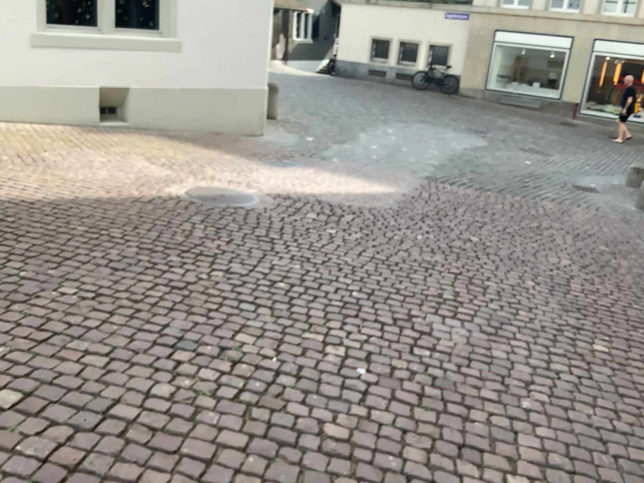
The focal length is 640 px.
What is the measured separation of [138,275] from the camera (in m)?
3.91

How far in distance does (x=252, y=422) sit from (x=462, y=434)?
0.88 metres

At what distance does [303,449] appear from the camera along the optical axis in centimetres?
240

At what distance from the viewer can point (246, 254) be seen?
4635 mm

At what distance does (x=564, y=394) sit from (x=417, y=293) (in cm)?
133

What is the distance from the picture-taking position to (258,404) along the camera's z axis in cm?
265

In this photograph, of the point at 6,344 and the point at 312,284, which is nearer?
the point at 6,344

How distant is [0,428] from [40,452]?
0.21 meters

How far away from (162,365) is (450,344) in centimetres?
161

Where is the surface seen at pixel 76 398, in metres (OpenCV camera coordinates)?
(-0.96, 0.61, 2.47)

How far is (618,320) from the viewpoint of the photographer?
452 centimetres

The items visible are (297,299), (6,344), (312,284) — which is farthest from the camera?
(312,284)

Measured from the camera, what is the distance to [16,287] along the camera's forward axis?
3442 mm

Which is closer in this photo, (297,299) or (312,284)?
(297,299)

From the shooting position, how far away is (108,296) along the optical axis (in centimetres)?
351

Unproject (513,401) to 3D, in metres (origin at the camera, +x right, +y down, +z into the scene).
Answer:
(0.89, 0.75, 3.05)

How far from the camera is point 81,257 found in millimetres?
4080

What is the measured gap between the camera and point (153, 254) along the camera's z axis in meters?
4.34

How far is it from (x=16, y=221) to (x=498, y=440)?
3669 mm

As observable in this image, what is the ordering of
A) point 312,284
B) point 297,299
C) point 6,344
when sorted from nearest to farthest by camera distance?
1. point 6,344
2. point 297,299
3. point 312,284

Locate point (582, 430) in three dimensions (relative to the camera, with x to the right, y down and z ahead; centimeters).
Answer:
(114, 83, 289)

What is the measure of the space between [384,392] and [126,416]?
3.76 feet
